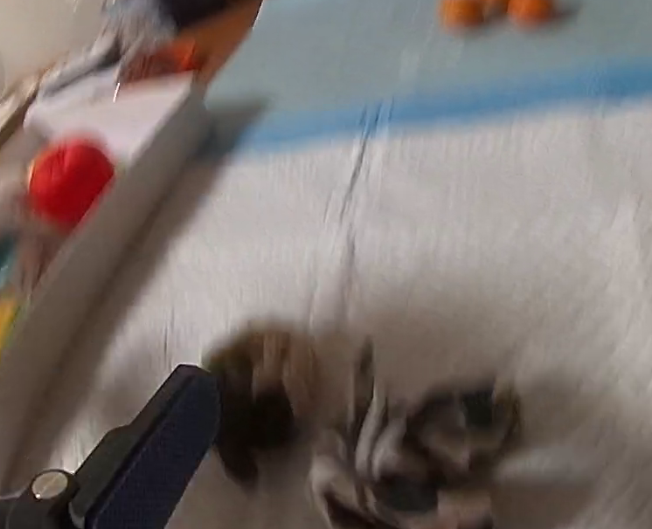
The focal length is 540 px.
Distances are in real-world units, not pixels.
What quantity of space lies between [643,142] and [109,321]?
0.293 m

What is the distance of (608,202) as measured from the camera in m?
0.206

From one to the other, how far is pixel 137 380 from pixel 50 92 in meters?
0.377

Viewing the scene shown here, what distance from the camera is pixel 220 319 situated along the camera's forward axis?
252 millimetres

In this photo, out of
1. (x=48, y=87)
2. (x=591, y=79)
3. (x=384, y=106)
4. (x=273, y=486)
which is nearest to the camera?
(x=273, y=486)

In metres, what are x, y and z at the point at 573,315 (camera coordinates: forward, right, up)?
(0.182, 0.089, -0.020)

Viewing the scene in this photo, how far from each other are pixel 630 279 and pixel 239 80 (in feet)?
1.132

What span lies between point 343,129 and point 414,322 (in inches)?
5.97

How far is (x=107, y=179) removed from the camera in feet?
1.123

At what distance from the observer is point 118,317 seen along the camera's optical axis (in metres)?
0.283

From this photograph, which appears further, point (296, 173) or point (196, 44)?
point (196, 44)

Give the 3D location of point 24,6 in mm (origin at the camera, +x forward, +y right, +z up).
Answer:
(890, -653, 490)

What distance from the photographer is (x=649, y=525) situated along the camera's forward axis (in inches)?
4.95

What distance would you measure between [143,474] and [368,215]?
0.192 meters

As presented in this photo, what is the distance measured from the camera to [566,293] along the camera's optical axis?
18.9 centimetres

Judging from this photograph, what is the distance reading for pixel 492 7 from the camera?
339 millimetres

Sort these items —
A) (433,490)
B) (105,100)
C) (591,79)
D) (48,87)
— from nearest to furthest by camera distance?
(433,490) → (591,79) → (105,100) → (48,87)

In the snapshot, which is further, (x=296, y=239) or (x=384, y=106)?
(x=384, y=106)

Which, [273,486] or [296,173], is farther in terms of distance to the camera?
[296,173]

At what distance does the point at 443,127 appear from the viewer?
0.926 ft

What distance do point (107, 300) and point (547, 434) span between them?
24.3 cm

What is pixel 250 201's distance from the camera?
30.4 centimetres

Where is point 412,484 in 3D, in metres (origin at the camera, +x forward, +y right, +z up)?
(0.135, 0.021, -0.060)
